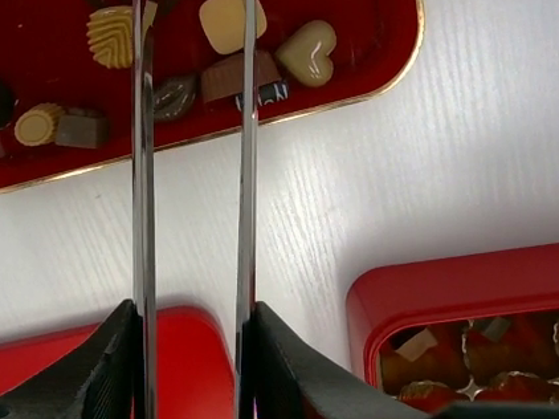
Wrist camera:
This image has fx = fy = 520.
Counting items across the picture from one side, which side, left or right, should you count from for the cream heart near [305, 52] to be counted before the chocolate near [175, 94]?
right
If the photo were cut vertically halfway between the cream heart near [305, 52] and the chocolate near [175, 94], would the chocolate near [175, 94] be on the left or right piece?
left
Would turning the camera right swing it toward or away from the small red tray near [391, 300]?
toward
